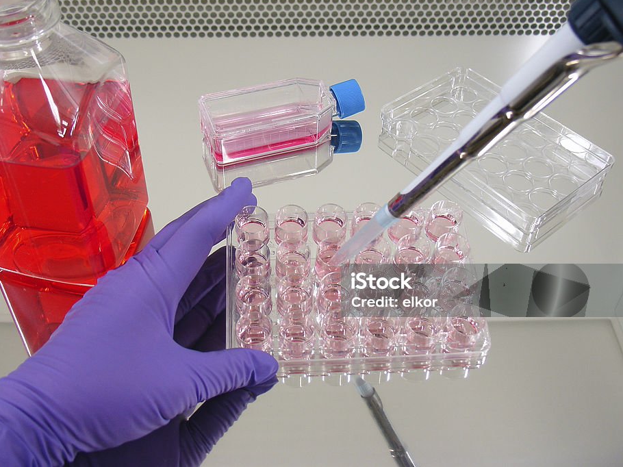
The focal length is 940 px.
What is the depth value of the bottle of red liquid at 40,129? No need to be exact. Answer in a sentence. I'd say 42 cm.
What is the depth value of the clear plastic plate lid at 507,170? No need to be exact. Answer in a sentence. I'd say 52 cm.
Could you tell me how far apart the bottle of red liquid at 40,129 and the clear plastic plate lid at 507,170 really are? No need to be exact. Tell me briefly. Just about 25 cm.
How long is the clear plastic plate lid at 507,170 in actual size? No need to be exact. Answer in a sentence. That's around 12 cm.
